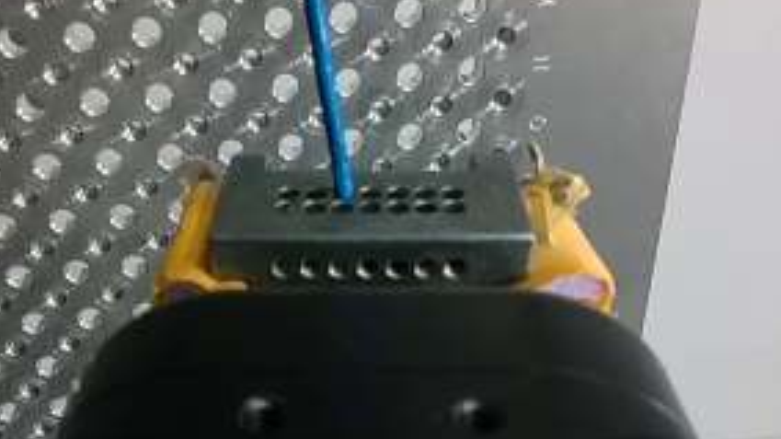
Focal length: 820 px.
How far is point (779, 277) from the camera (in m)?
1.134
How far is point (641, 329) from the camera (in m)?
0.337
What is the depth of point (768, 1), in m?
0.922
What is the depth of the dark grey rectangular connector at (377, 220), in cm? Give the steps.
Real span ≈ 4.7 cm
Edge pixels: (213, 222), (528, 219)
Apparent span = sqrt((528 - 213)^2 + (222 - 219)^2) = 315 px
Depth = focal length * real span / apparent span = 820 * 4.7 / 315 = 12.2 cm
